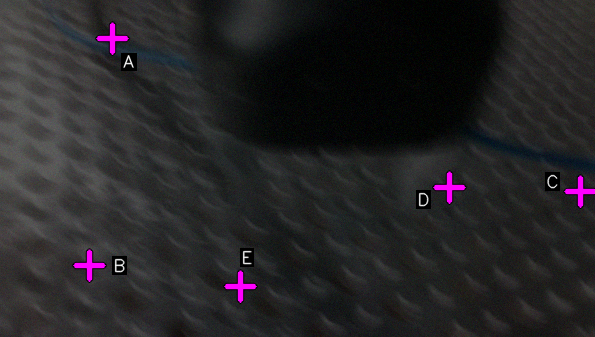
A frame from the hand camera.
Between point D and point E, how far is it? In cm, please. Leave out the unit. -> 9.9
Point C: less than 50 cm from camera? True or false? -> True.
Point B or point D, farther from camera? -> point D
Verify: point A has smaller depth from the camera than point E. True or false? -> False.
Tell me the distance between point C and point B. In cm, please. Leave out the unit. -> 20.4
